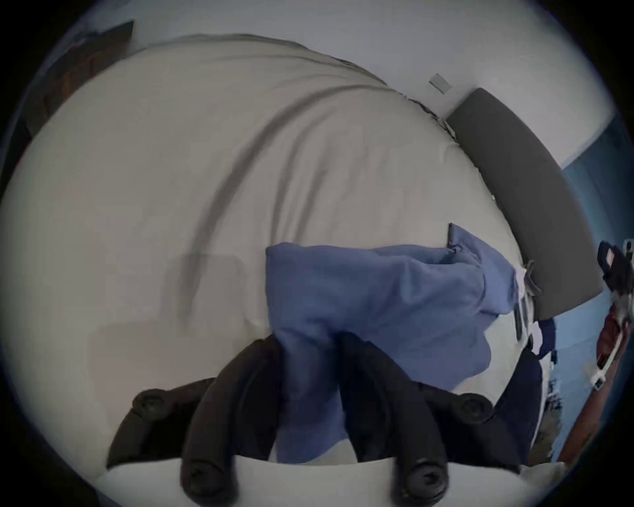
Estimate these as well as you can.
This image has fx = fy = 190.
**quick q: the surface at x=412, y=108 under 30 centimeters from the cam? Reply YES or NO.**
NO

**Tell me if the surface at x=423, y=179 is farther away than the surface at x=426, y=149. Reply YES or NO.**
NO

**What depth does the camera see the surface at x=475, y=225 at, in centimetres? Number only.**
32.1

**Does the surface at x=447, y=182 appear deeper in the image than the surface at x=327, y=95? Reply YES or NO.**
YES

**Report the depth value at the surface at x=362, y=109. Report lengths in centimetres. Number only.**
30.5

**Could you tell me how far apart the surface at x=412, y=108 and the surface at x=475, y=225 really are, in centimetres? Number only.**
71.5

